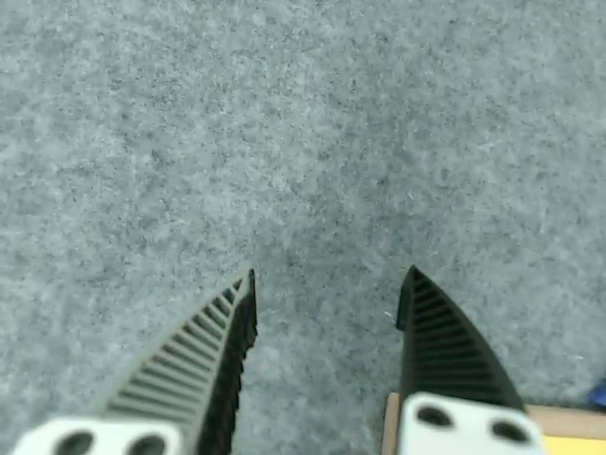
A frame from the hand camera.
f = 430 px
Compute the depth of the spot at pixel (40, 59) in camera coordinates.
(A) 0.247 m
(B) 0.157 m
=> (B) 0.157 m
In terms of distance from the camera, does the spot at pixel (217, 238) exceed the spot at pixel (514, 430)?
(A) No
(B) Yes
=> (B) Yes
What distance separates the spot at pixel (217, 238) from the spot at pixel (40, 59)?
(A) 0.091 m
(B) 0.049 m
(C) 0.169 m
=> (A) 0.091 m
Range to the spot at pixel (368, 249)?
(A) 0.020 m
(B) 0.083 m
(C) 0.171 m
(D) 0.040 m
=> (C) 0.171 m
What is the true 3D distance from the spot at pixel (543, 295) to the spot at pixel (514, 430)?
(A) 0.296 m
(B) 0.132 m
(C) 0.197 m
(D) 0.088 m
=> (B) 0.132 m
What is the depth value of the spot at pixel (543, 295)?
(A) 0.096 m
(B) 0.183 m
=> (B) 0.183 m
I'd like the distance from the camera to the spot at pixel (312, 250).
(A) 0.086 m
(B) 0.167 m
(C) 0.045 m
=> (B) 0.167 m
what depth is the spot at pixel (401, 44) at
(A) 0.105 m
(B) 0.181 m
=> (B) 0.181 m
